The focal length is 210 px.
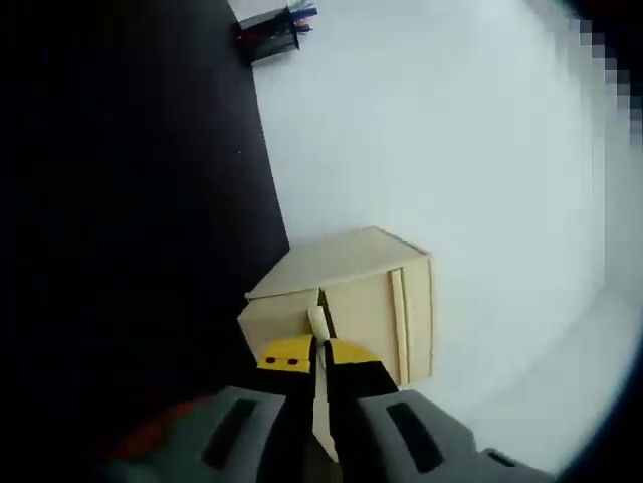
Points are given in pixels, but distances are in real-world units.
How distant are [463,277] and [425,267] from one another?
0.294 metres

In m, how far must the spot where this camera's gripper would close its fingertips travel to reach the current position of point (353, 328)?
0.044

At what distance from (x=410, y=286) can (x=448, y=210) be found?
257 mm

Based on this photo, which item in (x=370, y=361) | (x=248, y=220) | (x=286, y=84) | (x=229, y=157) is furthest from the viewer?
(x=286, y=84)

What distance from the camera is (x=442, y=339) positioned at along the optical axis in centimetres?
38.3

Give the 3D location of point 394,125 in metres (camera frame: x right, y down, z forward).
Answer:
(0.117, -0.198, 0.307)

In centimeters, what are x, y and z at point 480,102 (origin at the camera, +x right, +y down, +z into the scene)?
(33.0, -29.7, 28.1)

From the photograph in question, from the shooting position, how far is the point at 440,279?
35.5cm

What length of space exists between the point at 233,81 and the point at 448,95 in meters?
0.378

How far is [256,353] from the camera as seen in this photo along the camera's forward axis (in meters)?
0.126

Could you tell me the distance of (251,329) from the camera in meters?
0.122

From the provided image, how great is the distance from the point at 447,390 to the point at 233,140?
736mm

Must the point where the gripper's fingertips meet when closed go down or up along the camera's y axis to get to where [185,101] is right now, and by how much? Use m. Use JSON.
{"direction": "up", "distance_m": 0.152}

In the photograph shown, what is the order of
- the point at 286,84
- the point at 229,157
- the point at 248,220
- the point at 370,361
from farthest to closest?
1. the point at 286,84
2. the point at 248,220
3. the point at 229,157
4. the point at 370,361

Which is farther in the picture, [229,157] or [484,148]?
[484,148]

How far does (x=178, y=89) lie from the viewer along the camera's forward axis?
0.090 m

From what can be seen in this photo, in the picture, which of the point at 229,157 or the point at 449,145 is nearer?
the point at 229,157

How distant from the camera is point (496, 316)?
37.1cm

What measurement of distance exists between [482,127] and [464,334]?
455 millimetres

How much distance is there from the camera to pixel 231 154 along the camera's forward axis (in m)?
0.183

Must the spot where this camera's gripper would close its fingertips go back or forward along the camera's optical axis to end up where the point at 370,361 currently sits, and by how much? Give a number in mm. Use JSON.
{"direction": "back", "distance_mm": 36}

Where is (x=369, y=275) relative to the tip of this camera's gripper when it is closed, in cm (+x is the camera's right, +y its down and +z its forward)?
(3.4, -2.7, 2.3)

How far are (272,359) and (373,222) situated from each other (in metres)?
0.290

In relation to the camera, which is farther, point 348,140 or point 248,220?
point 348,140

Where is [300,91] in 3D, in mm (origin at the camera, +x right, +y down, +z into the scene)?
(-42, -264, 300)

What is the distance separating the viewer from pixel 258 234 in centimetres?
22.6

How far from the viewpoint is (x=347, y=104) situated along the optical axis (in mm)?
303
